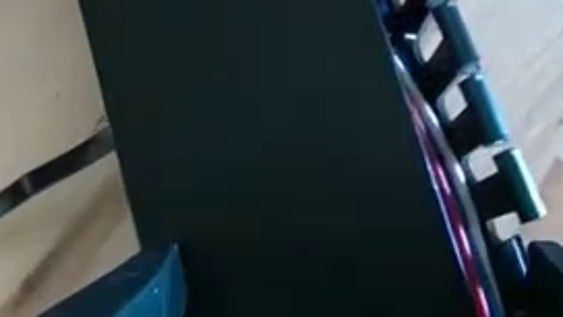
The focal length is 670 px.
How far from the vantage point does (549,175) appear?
0.169 metres

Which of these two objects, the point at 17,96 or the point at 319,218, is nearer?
the point at 319,218

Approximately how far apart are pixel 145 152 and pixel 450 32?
0.058 m

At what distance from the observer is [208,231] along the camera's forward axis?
11.5 cm

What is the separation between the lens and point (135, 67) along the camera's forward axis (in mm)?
130

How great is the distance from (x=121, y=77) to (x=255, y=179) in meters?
0.038

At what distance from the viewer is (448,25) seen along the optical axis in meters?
0.110

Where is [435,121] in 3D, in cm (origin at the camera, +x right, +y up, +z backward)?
(2.5, 0.6, -10.9)

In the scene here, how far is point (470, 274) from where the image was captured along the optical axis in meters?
0.098

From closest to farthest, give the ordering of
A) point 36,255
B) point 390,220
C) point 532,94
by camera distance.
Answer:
point 390,220 → point 36,255 → point 532,94

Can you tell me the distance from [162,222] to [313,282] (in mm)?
31

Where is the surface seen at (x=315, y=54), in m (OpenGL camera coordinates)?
(0.006, 0.017, -0.111)

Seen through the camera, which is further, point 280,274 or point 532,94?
point 532,94

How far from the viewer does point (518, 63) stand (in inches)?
6.90

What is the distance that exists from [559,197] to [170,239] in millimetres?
103

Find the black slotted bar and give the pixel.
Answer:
[441, 36]

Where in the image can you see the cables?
(452,195)

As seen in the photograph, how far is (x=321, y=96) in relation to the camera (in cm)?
11.0

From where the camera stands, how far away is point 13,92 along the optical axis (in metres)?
0.161
